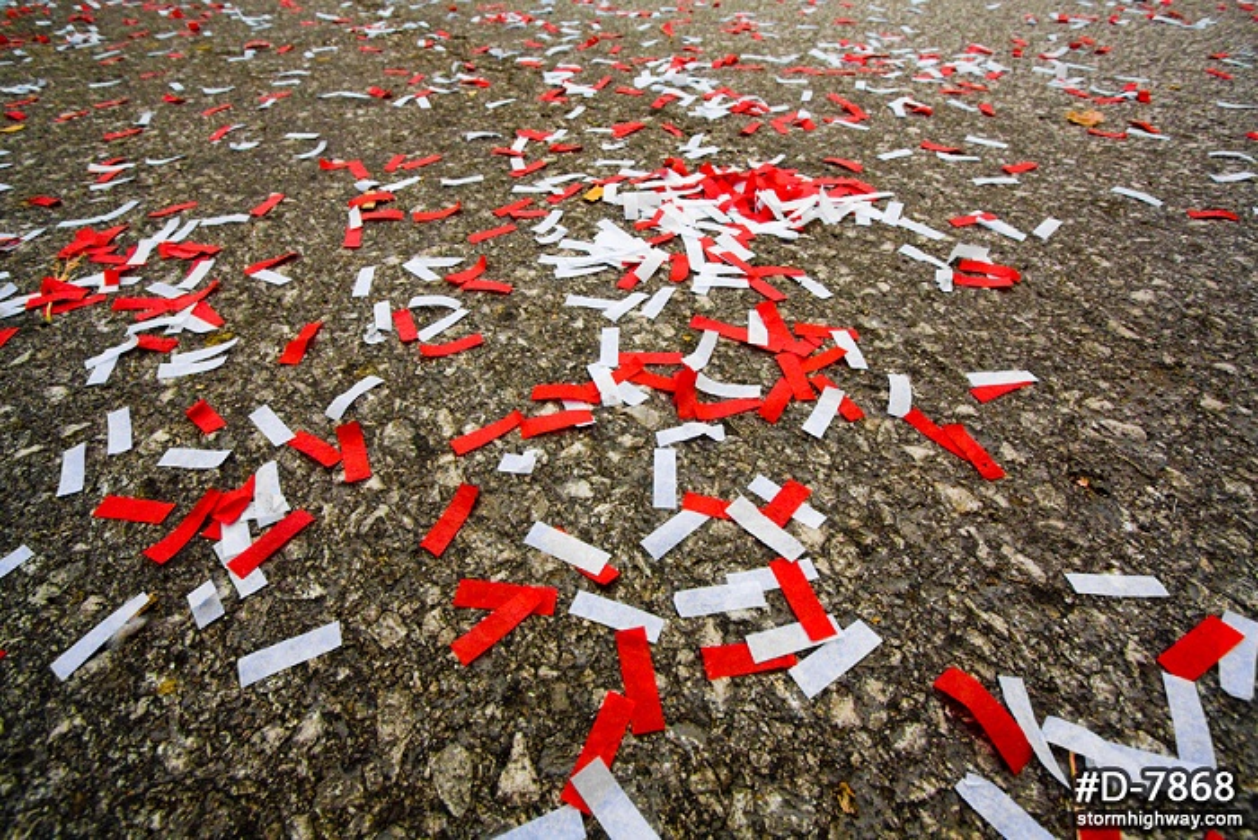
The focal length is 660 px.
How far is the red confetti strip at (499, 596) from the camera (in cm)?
37.6
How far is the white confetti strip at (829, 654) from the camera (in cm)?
34.9
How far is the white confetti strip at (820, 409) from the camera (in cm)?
47.6
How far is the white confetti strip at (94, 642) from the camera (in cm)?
36.2
